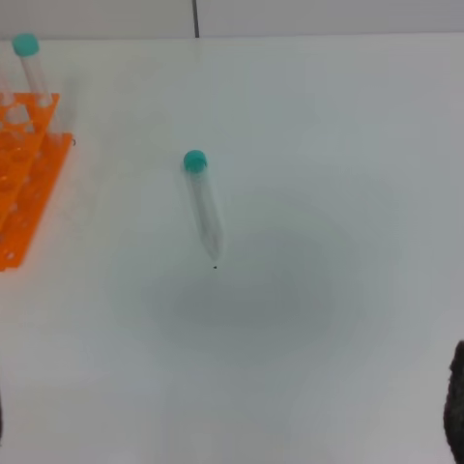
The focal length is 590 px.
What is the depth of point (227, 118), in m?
0.50
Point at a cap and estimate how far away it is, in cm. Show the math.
Location: (25, 43)
Opposite edges: (14, 47), (37, 42)
Apparent size = √((37 − 14)² + (47 − 42)²) = 24 px
Real size ≈ 1.7 cm
Distance from the camera = focal length × real size / apparent size = 590 × 1.7 / 24 = 41.8 cm
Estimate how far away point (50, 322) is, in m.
0.36
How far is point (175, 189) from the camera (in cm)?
44.0
